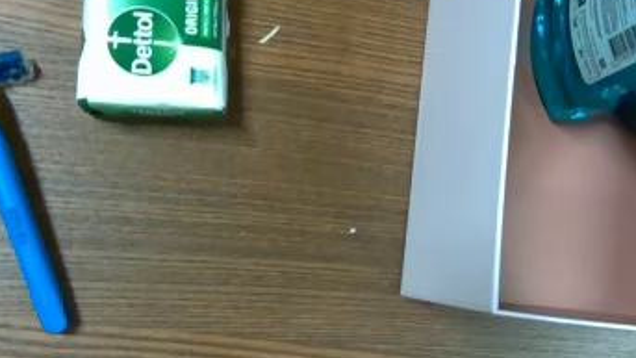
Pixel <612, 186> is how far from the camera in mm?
~313 mm
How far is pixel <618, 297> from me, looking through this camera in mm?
~305 mm
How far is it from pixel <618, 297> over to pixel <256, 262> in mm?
~192 mm
